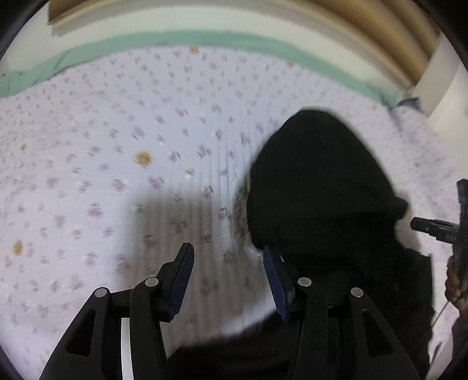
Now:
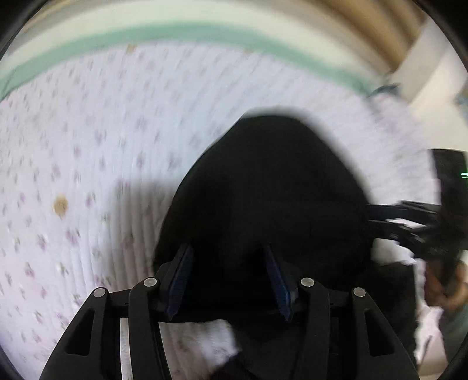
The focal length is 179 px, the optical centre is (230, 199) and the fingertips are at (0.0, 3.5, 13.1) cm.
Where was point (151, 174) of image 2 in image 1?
[228, 145]
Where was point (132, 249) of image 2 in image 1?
[210, 199]
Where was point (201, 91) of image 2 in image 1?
[258, 91]
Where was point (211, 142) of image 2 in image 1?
[271, 131]
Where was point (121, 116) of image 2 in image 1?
[197, 100]
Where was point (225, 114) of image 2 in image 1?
[279, 112]
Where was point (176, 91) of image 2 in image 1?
[239, 89]
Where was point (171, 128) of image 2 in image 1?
[240, 116]
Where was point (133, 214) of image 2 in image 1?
[213, 172]
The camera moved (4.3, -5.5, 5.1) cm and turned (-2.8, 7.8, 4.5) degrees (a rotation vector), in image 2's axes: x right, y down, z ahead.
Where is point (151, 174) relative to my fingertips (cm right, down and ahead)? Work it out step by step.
Same point in image 1: (228, 145)
Lens distortion: too large to triangulate
Depth ≈ 17.5 cm
Right of the camera ≈ -8.4 cm
Down from the camera ≈ -2.6 cm
Offset = (right, down, depth) − fingertips = (-8.4, -2.6, 17.5) − (0.0, 3.5, 13.1) = (-8.4, -6.1, 4.4) cm
Would the fingertips close on that exact spot? no
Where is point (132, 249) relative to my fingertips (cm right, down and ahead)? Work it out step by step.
Same point in image 1: (210, 199)
Lens distortion: too large to triangulate
Depth ≈ 14.2 cm
Right of the camera ≈ -9.0 cm
Down from the camera ≈ 4.6 cm
Offset = (right, down, depth) − fingertips = (-9.0, 4.6, 14.2) − (0.0, 3.5, 13.1) = (-9.0, 1.1, 1.1) cm
Would the fingertips close on that exact spot? no
